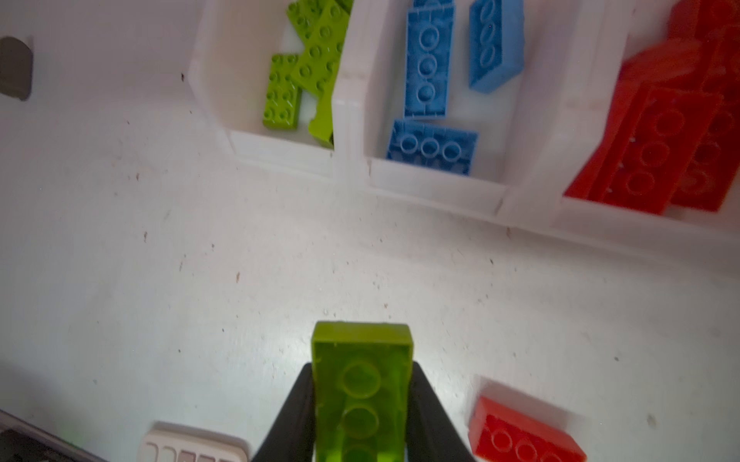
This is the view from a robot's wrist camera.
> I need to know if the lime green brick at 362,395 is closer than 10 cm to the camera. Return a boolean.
True
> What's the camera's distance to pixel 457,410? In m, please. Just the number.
0.208
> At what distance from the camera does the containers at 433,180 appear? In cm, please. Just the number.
17.7
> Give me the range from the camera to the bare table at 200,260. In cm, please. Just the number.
26.7
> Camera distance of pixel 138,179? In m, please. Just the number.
0.290
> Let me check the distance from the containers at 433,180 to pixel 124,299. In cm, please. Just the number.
34.5
